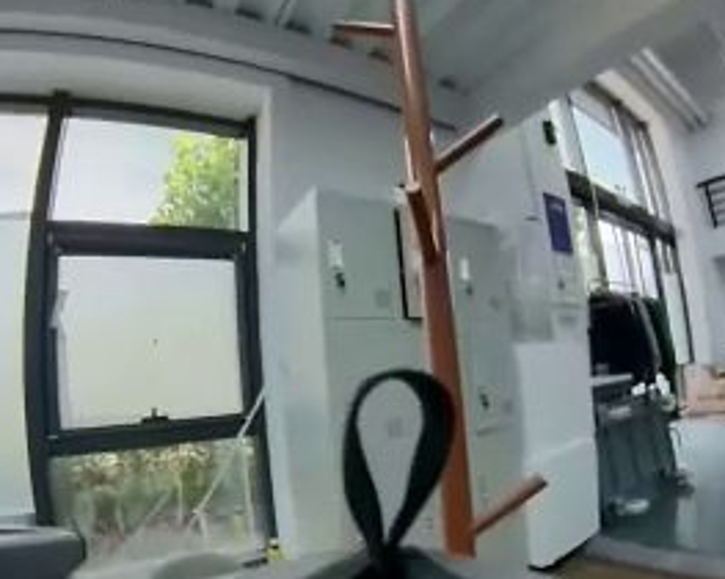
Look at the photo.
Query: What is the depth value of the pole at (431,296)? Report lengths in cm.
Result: Its depth is about 41.4 cm.
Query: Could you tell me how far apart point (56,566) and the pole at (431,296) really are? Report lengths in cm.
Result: They're about 37.2 cm apart.
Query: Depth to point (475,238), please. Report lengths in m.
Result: Maybe 1.727 m.
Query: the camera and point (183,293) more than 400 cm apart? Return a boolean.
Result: False
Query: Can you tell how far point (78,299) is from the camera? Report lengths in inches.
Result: It's roughly 60.7 in from the lens.
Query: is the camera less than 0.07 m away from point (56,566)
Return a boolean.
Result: False
